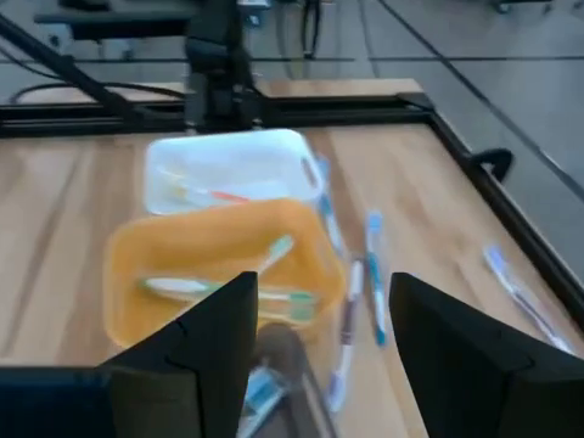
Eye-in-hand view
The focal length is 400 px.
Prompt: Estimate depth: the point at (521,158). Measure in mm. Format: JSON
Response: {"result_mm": 2227}

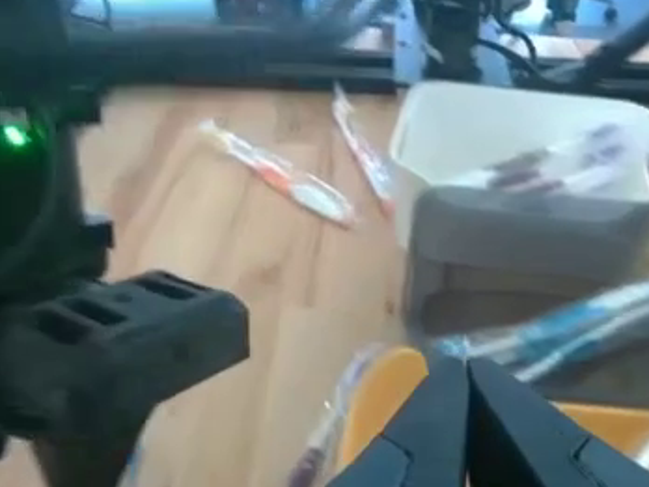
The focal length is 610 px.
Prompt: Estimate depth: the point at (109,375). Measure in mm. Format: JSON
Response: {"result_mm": 149}

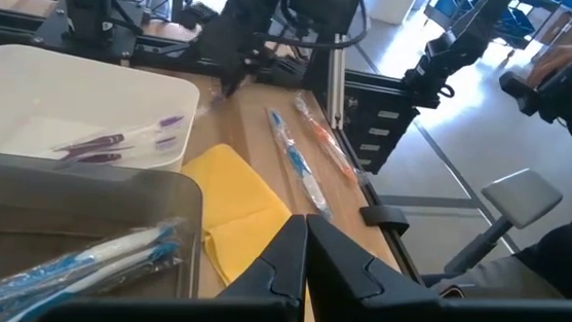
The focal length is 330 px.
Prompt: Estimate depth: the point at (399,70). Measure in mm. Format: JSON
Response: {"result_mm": 3263}

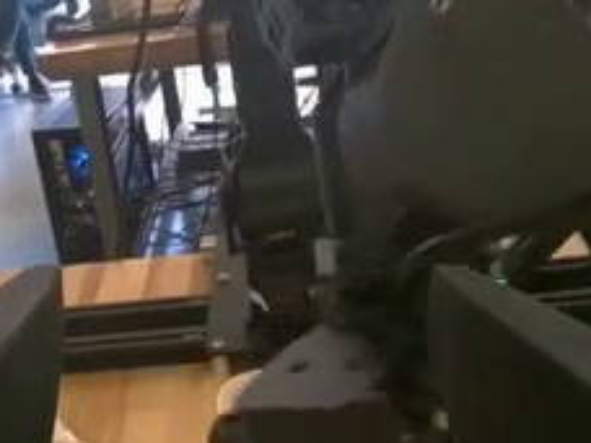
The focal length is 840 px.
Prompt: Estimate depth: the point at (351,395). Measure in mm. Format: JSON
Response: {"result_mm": 234}

